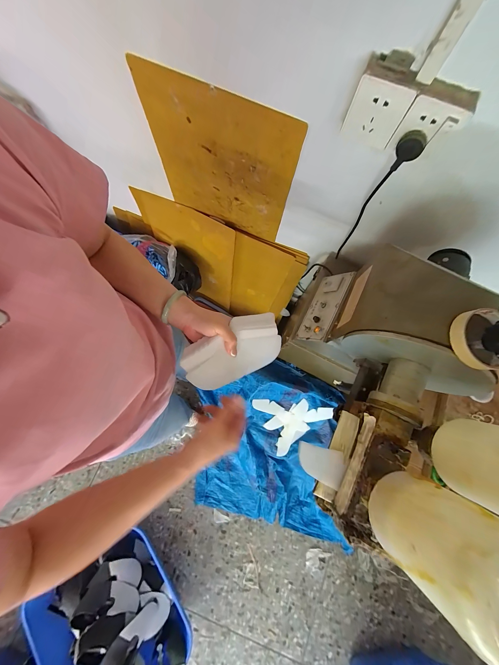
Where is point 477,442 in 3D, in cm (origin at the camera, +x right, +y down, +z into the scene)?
(27.2, 13.1, 27.6)

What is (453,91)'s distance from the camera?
0.34 m

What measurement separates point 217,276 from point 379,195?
28.09 inches

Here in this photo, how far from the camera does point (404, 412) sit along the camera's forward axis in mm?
370

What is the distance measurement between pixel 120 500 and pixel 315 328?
51.7 cm

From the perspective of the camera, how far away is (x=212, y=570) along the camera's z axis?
113.8cm

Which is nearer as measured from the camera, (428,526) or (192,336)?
(428,526)

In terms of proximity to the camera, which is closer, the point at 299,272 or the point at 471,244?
the point at 471,244

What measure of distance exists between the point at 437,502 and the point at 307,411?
865mm

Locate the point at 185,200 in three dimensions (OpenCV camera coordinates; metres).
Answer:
(-0.230, -0.472, 0.826)

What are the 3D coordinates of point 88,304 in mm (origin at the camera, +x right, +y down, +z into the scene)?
(-152, -26, 218)

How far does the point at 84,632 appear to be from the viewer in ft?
2.86

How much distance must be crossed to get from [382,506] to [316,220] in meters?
0.69

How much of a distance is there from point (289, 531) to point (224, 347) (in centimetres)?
128.7

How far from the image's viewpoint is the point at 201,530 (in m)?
1.17

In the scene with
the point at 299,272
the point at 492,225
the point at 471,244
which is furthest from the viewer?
the point at 299,272

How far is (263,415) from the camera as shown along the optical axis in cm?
111.2

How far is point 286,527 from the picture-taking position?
115.9cm

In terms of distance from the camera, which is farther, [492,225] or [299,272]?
[299,272]

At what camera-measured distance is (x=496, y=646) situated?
173mm

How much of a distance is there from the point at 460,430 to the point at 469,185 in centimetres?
47.1

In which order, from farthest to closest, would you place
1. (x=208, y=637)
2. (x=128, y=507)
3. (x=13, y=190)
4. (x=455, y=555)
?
(x=208, y=637)
(x=128, y=507)
(x=455, y=555)
(x=13, y=190)

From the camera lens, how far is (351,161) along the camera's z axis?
0.49m
